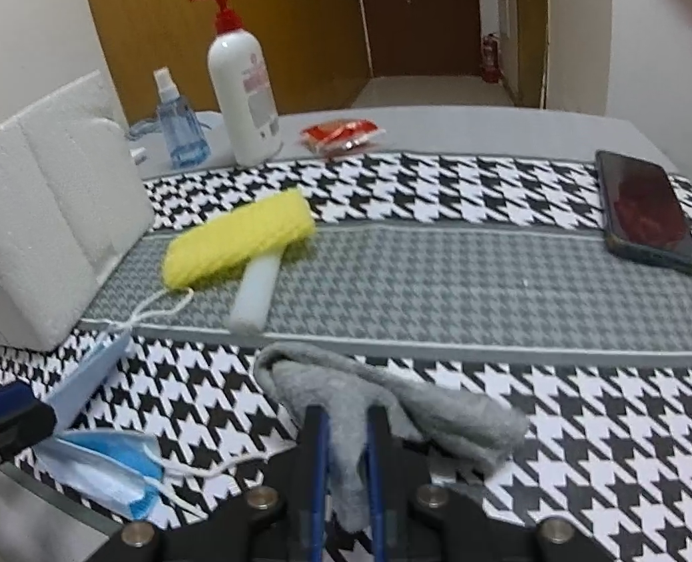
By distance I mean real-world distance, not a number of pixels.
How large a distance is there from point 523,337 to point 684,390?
0.099 m

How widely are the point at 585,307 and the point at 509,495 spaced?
122 mm

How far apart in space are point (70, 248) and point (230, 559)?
0.283m

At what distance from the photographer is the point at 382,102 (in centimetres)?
289.3

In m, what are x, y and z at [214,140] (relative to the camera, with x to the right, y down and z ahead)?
(-0.177, -0.194, 0.514)

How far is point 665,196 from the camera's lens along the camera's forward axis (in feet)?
0.858

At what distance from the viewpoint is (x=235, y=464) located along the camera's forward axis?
16.8 centimetres

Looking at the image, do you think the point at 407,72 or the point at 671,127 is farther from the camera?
the point at 407,72

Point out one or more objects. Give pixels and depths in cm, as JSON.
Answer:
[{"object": "phone", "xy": [644, 213], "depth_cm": 24.8}, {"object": "houndstooth tablecloth", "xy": [644, 433], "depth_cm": 14.3}, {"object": "mask", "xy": [91, 379], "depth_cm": 19.7}, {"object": "spray bottle", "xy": [178, 126], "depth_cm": 43.0}, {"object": "pump bottle", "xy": [244, 86], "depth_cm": 36.0}, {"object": "grey cloth", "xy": [444, 413], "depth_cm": 14.1}]

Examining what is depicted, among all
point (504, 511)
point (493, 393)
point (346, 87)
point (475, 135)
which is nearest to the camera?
point (504, 511)

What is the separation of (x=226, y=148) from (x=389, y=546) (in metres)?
0.496

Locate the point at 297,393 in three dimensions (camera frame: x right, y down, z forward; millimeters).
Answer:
(-15, 36, 125)

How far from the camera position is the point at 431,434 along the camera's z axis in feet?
0.476

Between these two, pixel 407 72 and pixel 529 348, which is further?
pixel 407 72

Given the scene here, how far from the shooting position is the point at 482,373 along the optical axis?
0.615 feet

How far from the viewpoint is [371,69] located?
3.505 m

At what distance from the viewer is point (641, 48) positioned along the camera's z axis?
0.831 m

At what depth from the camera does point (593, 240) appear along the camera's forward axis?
0.251 metres
